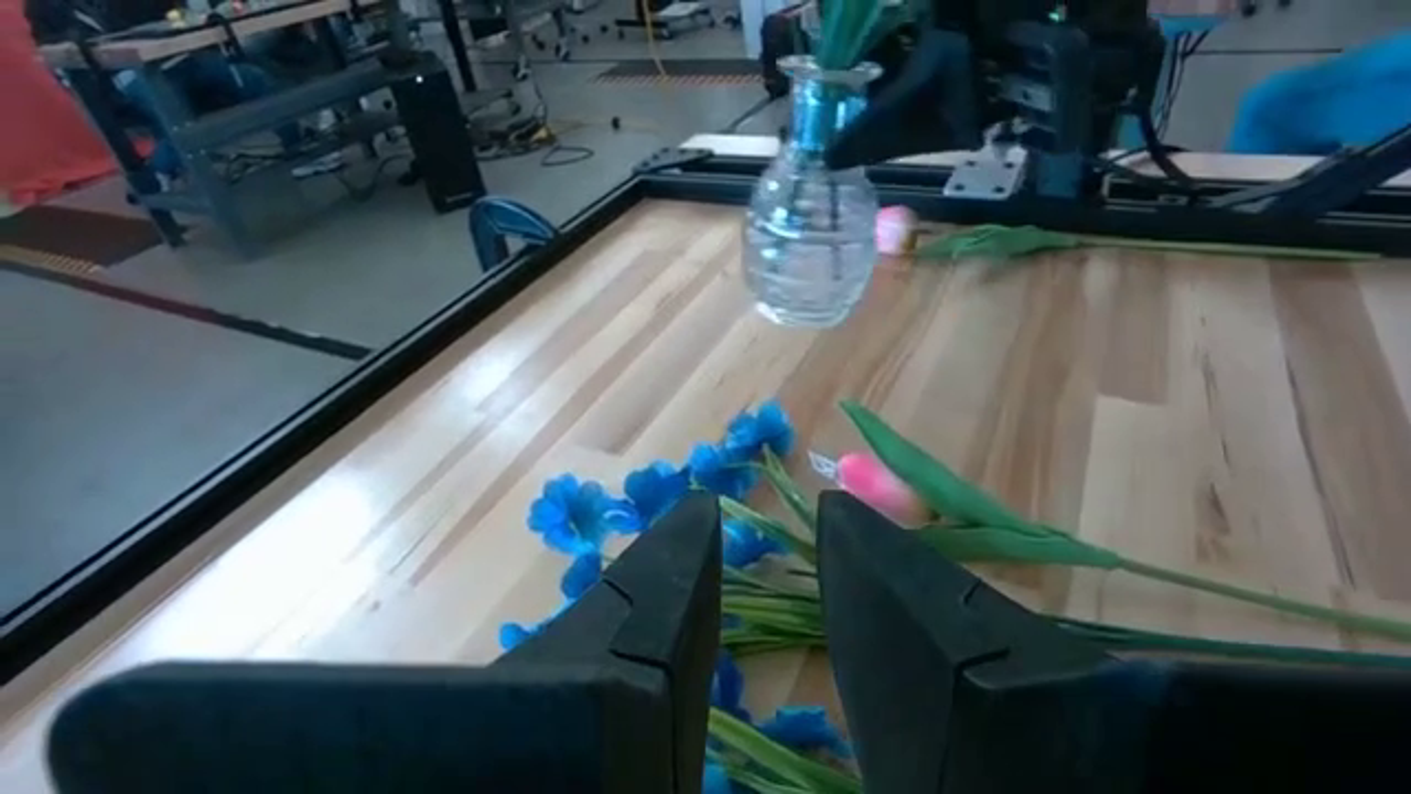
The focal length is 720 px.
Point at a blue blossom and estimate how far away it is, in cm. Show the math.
Location: (576, 514)
Edge pixels: (562, 552), (603, 489)
Span in pixels = √((603 - 562)² + (552 - 489)²) = 75 px
True span ≈ 3.4 cm
Distance from the camera = focal length · true span / span in pixels = 720 · 3.4 / 75 = 32.6 cm
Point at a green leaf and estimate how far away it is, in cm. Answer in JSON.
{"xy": [957, 499], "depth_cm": 29.6}
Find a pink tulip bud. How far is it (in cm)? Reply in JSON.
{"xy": [894, 217], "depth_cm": 52.2}
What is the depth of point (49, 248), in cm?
356.9
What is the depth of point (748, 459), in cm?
35.7
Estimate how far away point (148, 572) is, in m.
0.360
